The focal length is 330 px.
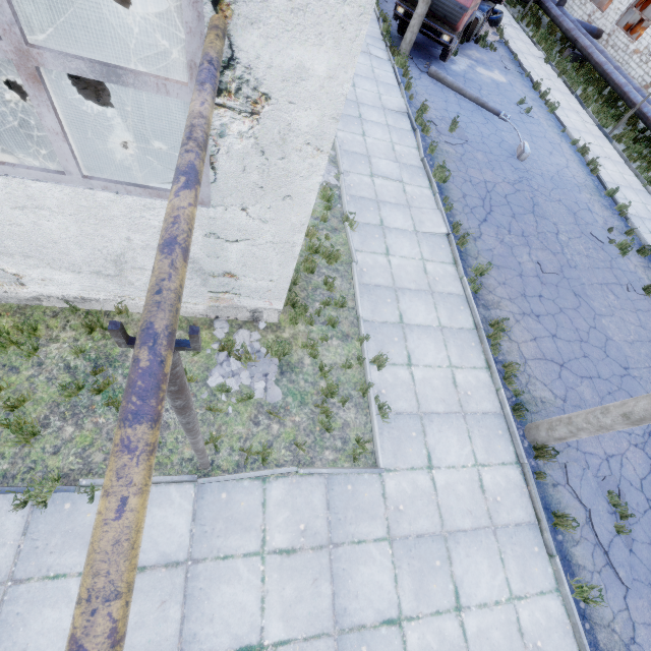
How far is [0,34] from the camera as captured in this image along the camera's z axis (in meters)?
2.43

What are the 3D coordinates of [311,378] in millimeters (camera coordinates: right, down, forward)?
(-259, 1008, 6145)

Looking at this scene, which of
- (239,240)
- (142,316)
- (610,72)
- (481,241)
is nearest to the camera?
(142,316)

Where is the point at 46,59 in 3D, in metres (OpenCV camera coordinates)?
(-2.21, -2.11, 2.58)

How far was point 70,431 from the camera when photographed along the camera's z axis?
4746 millimetres

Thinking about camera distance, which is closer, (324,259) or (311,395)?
(311,395)

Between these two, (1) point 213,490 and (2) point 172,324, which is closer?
(2) point 172,324

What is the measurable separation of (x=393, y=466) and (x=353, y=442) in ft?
2.68

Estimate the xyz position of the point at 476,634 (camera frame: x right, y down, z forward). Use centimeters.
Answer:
(228, 465, 491)

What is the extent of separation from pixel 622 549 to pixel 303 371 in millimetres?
6916

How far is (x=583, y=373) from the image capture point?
8.16m

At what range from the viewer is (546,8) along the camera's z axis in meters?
23.2

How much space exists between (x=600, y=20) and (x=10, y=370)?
38951 millimetres

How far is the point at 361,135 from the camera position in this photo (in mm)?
10602

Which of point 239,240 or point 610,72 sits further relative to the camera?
point 610,72

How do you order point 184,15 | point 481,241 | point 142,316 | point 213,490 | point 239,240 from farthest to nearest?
point 481,241, point 213,490, point 239,240, point 184,15, point 142,316

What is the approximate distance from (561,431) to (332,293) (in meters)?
5.19

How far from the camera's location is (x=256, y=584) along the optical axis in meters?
4.50

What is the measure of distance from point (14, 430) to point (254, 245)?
408 centimetres

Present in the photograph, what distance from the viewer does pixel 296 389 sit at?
597 centimetres

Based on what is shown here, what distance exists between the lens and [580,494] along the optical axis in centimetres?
646

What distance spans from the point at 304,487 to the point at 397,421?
211cm

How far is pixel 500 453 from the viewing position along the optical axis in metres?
6.48
